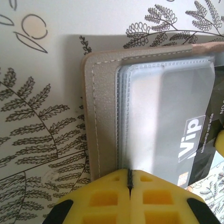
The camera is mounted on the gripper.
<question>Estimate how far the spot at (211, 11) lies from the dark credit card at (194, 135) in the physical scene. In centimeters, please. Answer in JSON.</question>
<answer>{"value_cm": 7}</answer>
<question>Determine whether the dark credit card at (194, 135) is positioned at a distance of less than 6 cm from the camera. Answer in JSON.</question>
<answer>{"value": false}</answer>
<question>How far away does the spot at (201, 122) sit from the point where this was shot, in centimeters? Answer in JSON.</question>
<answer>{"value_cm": 10}</answer>
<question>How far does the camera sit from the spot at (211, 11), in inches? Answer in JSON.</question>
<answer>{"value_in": 4}</answer>
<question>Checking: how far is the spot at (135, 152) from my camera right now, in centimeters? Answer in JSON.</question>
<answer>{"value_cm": 9}</answer>
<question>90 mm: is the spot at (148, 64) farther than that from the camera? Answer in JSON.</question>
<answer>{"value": false}</answer>
